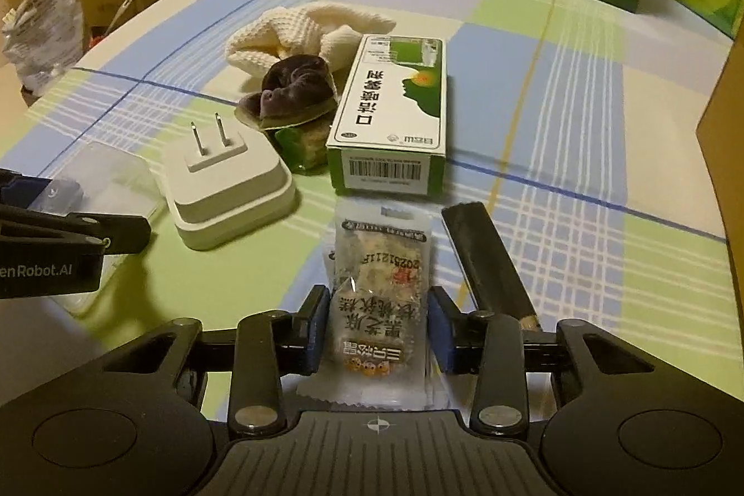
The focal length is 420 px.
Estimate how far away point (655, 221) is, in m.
0.193
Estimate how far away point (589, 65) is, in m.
0.295
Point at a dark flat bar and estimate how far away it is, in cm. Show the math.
Pixel: (485, 263)
Opposite edges: (466, 280), (511, 260)
Size in pixels = √((511 − 466)² + (280 − 260)²) = 49 px
True size ≈ 2.1 cm
Distance = focal length × true size ÷ size in pixels = 420 × 2.1 ÷ 49 = 18.0 cm
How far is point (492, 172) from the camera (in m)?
0.218
